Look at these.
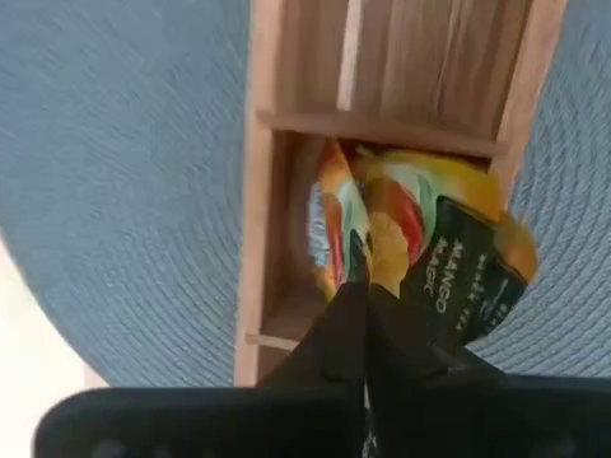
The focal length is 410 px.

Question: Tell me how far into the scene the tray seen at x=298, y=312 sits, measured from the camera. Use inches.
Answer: 6.3 inches

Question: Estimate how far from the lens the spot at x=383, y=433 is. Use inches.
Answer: 3.0 inches

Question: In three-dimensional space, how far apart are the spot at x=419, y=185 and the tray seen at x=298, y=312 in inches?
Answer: 2.7 inches

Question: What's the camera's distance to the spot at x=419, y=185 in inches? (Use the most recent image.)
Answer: 4.8 inches

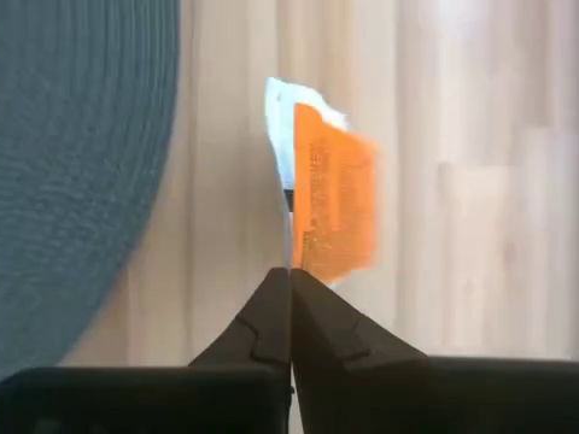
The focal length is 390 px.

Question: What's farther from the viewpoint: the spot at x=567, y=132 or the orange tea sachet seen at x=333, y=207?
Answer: the spot at x=567, y=132

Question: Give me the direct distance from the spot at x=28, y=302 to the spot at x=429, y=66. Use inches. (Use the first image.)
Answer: 9.3 inches

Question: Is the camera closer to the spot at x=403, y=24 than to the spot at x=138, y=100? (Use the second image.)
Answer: no

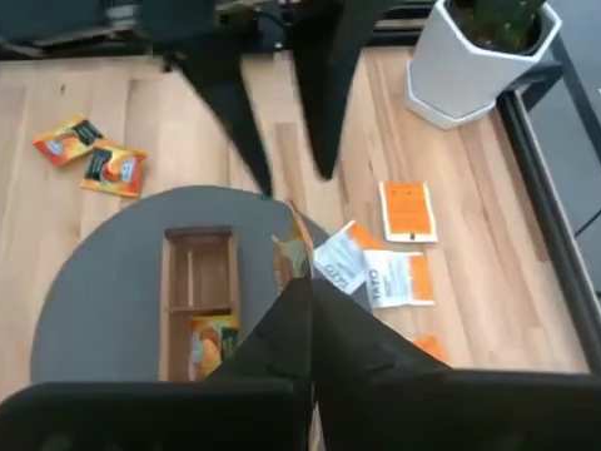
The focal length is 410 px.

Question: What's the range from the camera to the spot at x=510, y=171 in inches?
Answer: 22.3 inches

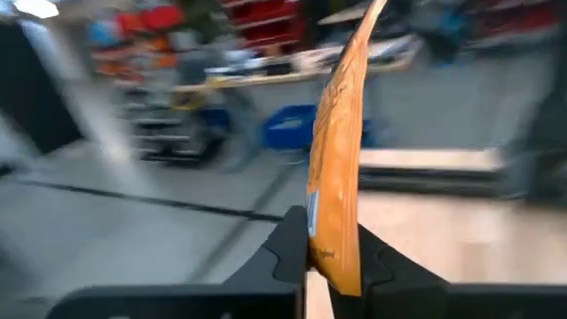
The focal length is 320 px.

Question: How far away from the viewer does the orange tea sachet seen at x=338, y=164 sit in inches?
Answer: 3.2 inches

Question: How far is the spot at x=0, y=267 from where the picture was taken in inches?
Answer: 93.4 inches

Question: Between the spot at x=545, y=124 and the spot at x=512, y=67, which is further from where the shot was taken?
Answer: the spot at x=512, y=67

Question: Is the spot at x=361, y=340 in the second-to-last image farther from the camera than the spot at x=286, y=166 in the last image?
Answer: no

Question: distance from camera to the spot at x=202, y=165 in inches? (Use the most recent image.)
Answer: 122.9 inches

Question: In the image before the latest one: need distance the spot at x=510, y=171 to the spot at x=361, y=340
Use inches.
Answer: 22.5 inches

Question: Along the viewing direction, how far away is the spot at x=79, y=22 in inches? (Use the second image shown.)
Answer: 4.9 inches

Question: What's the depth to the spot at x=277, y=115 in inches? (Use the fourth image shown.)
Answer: 128.9 inches

